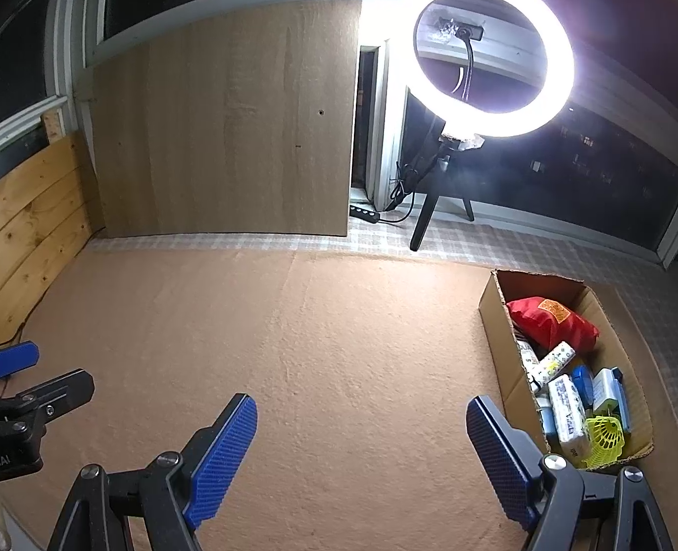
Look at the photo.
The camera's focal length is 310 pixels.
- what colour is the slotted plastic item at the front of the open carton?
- Yellow-green
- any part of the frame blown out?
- Yes, around the lit ring
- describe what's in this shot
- Dark gripper jaws with blue ribbed pads reach over a brown surface, with a carton of assorted items on the right and a glowing ring light on a tripod in front of dark windows.
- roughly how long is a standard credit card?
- About 8.6 cm
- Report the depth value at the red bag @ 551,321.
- 0.274 metres
